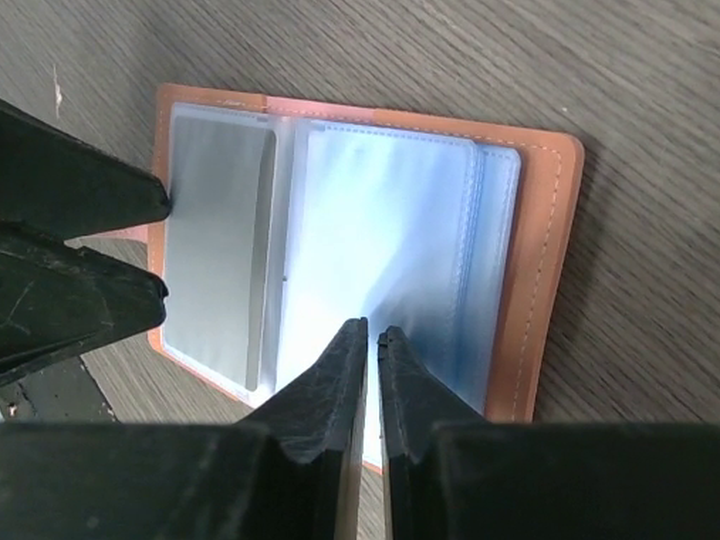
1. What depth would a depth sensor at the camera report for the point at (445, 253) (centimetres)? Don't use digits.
thirteen centimetres
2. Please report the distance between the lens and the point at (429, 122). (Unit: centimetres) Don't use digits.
fourteen centimetres
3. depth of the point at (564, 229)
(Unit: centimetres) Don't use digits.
twelve centimetres
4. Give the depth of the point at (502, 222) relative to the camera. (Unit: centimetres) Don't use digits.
twelve centimetres
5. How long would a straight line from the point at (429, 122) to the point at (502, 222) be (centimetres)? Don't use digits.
three centimetres
